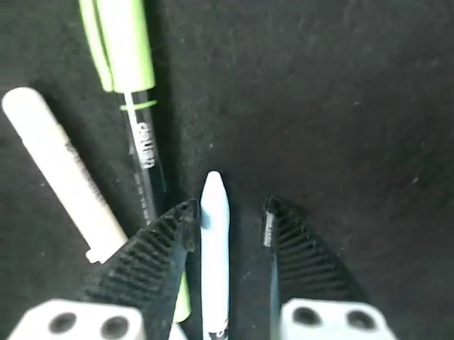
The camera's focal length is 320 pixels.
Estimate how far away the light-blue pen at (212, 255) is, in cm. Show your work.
Real size: about 1.1 cm
Edge pixels: (201, 255), (228, 255)
Size in pixels = 228 - 201 = 27 px
Distance from the camera = focal length * real size / size in pixels = 320 * 1.1 / 27 = 13.0 cm
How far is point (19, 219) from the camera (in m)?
0.14
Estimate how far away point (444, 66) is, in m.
0.10
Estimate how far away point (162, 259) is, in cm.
9.8
